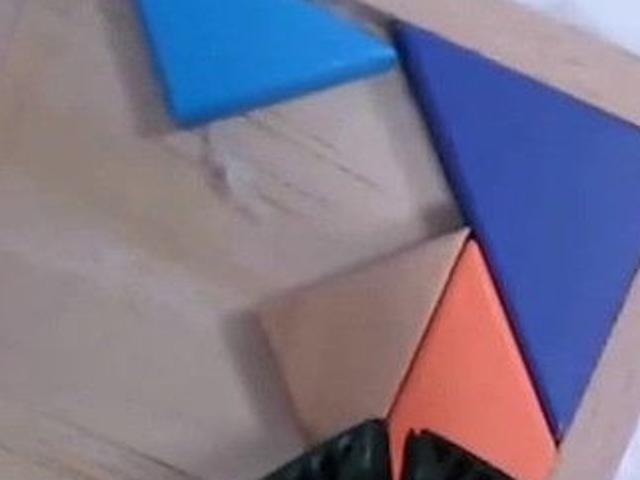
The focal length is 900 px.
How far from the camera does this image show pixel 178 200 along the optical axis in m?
0.143

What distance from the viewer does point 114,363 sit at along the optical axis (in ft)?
0.466

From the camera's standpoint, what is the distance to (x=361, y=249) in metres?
0.142

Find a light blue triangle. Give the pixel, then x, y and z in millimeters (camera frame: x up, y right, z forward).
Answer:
[228, 24], at (31, -13, 138)

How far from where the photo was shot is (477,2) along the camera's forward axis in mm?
137

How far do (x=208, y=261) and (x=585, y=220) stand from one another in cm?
5.8

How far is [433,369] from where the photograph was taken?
13.3 centimetres

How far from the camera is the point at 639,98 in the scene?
5.34 inches

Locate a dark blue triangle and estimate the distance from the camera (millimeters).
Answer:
(555, 208), 135 millimeters

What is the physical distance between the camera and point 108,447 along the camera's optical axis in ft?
0.463

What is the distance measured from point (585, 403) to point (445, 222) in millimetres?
35

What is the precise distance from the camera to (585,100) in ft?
0.446

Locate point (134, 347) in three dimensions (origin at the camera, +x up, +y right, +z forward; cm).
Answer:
(-1.7, -2.8, 14.2)

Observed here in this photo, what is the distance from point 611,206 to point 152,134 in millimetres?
71

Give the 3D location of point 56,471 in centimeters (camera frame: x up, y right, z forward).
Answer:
(-3.6, -4.0, 14.1)
